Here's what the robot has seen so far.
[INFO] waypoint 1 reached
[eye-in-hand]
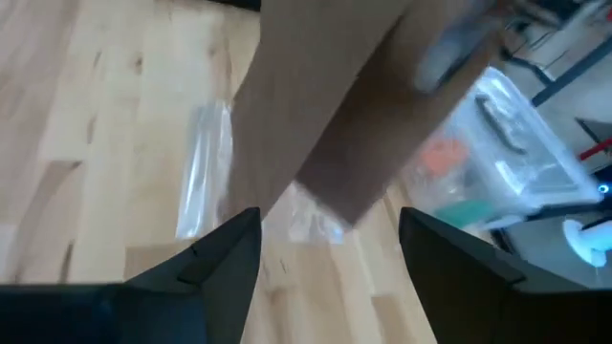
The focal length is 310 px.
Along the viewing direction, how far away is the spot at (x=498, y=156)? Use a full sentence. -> The estimated depth of the spot at (x=498, y=156) from the camera is 14.2 inches.
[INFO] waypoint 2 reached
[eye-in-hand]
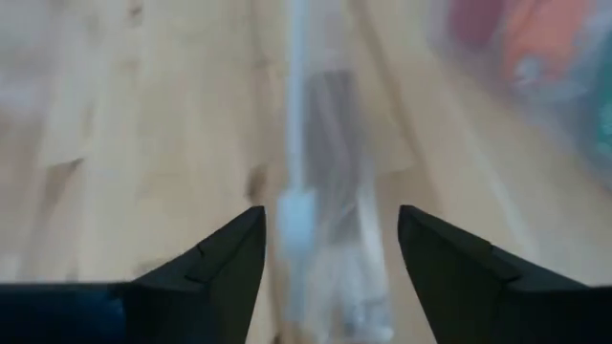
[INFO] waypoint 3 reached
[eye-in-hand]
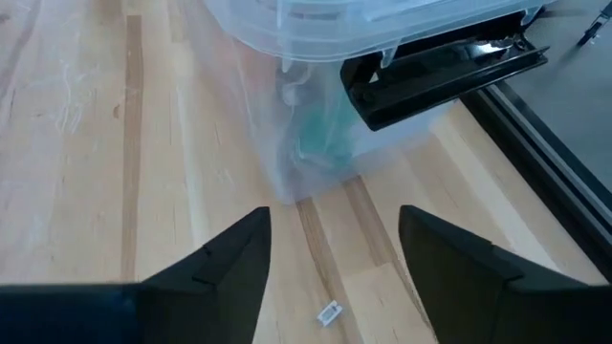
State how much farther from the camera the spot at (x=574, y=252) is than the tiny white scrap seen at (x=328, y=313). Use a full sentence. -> Taking the tiny white scrap seen at (x=328, y=313) as the reference, the spot at (x=574, y=252) is farther away by 1.6 inches.
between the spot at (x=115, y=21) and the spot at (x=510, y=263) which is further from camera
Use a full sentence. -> In terms of distance to the camera, between the spot at (x=115, y=21) and the spot at (x=510, y=263) the larger belongs to the spot at (x=115, y=21).
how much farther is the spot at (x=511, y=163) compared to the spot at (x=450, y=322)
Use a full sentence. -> Compared with the spot at (x=450, y=322), the spot at (x=511, y=163) is farther from the lens by 7.8 inches.
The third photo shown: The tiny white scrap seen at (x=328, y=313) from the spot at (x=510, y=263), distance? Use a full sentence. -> The Euclidean distance from the tiny white scrap seen at (x=328, y=313) to the spot at (x=510, y=263) measures 5.7 inches.
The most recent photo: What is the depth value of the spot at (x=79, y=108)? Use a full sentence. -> From where the picture was taken, the spot at (x=79, y=108) is about 10.4 inches away.
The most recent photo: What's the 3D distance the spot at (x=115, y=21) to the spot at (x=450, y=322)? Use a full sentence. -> The Euclidean distance from the spot at (x=115, y=21) to the spot at (x=450, y=322) measures 16.1 inches.
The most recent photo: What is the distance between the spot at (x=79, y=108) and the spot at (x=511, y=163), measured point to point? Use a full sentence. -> The spot at (x=79, y=108) and the spot at (x=511, y=163) are 14.9 inches apart.
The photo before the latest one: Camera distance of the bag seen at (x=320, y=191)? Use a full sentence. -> The image puts the bag seen at (x=320, y=191) at a depth of 9.3 inches.
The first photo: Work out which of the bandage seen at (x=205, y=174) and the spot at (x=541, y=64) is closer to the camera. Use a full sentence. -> Of the bandage seen at (x=205, y=174) and the spot at (x=541, y=64), the camera is closer to the bandage seen at (x=205, y=174).
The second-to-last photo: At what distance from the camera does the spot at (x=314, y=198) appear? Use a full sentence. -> Looking through the camera, the spot at (x=314, y=198) is about 9.2 inches away.
